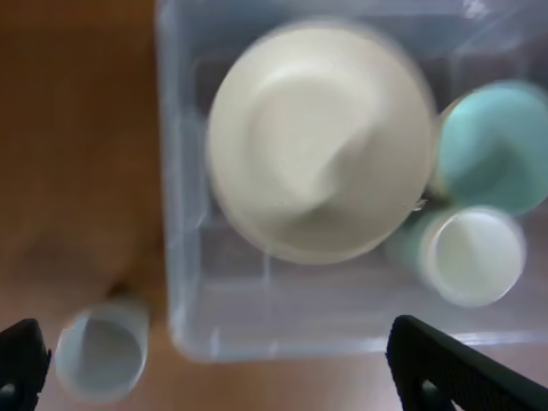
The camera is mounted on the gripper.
Robot self-check: advance 10cm in gripper direction; still short of the cup @ (460, 246)? Return a boolean.

True

Estimate how far the container @ (259, 307) sits to the left or right of the gripper tips. Answer in a sentence.

It comes to 4.1cm right.

Quick check: fingertips to the container @ (259, 307), along the approach axis, how far? Tell me briefly.

About 24.3cm along the axis.

